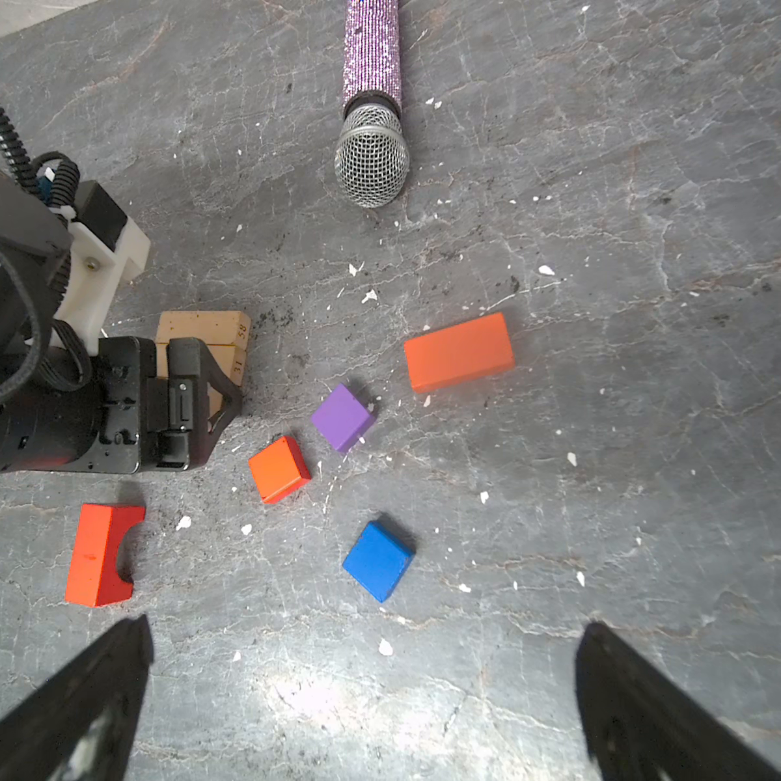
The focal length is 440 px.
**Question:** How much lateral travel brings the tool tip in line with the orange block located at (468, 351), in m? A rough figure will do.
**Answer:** right by 0.06 m

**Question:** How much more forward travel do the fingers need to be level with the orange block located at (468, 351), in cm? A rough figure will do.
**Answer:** 17 cm

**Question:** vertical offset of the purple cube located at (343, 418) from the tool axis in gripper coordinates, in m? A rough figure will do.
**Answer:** down by 0.05 m

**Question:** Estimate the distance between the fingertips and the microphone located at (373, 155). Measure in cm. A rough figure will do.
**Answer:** 26 cm

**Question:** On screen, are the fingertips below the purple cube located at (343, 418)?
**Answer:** yes

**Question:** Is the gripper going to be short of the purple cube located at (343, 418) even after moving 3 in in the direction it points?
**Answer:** yes

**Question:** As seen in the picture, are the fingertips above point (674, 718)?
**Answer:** yes

